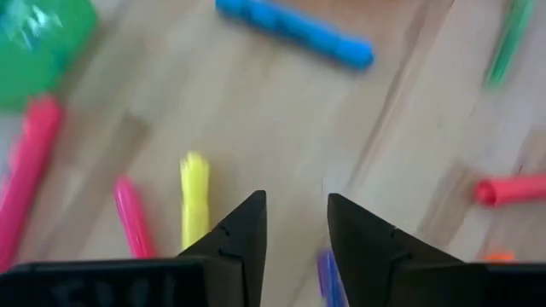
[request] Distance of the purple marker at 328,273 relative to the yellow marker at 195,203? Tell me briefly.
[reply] 3.8 inches or so.
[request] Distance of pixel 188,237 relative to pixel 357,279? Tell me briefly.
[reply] 4.7 inches or so.
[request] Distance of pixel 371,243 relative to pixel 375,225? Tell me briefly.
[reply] 0.4 inches or so.
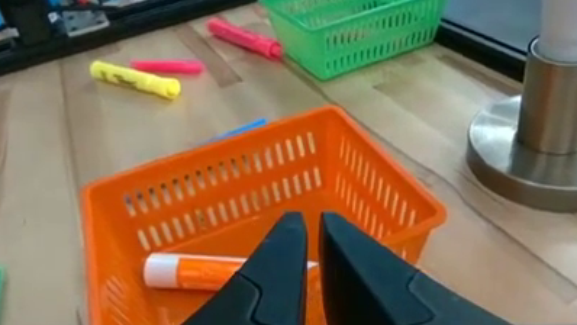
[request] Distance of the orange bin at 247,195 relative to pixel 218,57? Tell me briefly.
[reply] 10.1 inches or so.
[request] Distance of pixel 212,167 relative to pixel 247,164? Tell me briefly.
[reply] 0.8 inches or so.
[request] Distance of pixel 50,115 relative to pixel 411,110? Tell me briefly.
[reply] 13.1 inches or so.
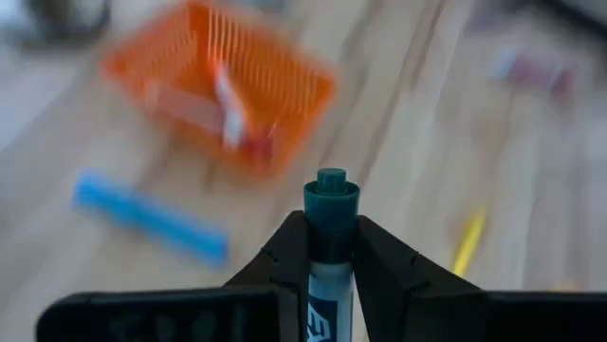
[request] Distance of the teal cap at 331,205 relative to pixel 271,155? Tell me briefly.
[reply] 6.8 inches or so.
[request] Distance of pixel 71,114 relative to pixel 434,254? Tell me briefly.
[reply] 13.2 inches or so.
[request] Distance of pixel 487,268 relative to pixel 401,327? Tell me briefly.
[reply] 10.7 inches or so.
